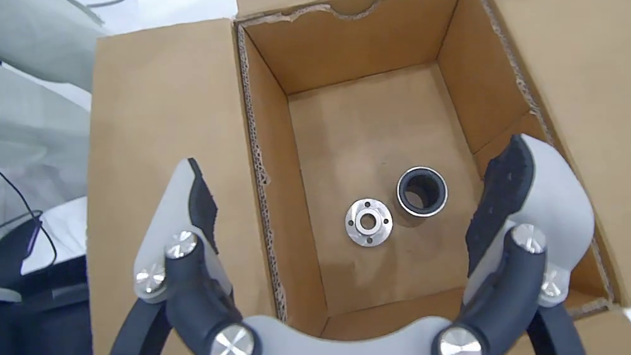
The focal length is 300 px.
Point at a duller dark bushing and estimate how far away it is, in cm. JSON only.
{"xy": [422, 190], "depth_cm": 33.6}
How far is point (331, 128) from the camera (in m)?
0.401
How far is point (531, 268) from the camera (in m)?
0.067
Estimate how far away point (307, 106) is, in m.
0.411
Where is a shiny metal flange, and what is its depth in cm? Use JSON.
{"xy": [369, 222], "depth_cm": 36.6}
